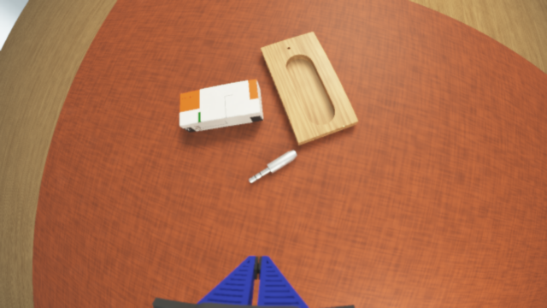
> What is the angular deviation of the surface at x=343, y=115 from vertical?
approx. 90 degrees
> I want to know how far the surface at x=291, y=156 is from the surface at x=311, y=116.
approx. 6.3 centimetres
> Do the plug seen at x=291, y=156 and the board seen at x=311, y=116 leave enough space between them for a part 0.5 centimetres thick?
yes
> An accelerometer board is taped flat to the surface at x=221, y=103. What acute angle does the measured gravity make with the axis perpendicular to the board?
approx. 0 degrees
